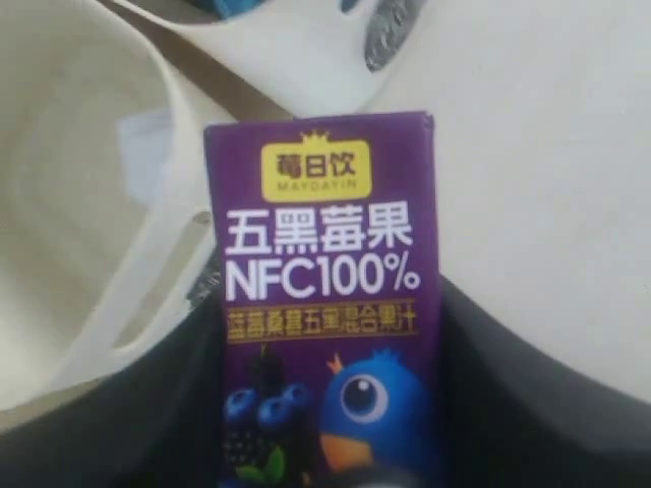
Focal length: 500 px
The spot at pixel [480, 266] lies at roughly 284 millimeters from the camera.
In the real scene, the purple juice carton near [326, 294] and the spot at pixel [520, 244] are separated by 210 millimeters, point to point.
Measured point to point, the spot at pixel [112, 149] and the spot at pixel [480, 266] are 269 millimeters apart.
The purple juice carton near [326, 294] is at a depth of 100 millimeters.
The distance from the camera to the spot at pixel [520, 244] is 280 millimeters.
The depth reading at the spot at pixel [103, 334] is 216 millimeters.
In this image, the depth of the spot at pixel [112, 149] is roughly 369 millimeters.
